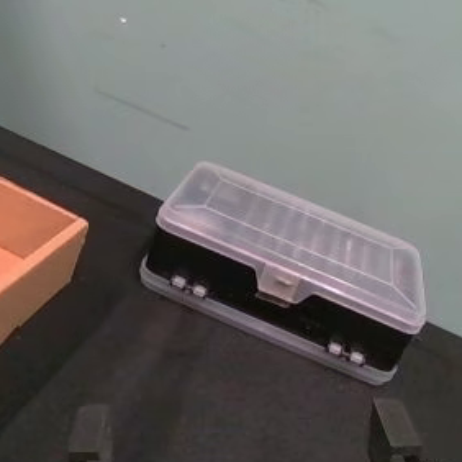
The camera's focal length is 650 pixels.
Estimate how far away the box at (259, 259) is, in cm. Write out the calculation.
Real size: about 15.2 cm
Edges: (158, 218), (421, 327)
Size in pixels = sqrt((421 - 158)^2 + (327 - 218)^2) = 285 px
Distance = focal length * real size / size in pixels = 650 * 15.2 / 285 = 34.7 cm
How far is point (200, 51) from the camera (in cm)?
69.9
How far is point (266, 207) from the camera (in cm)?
39.7
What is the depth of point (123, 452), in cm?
26.8
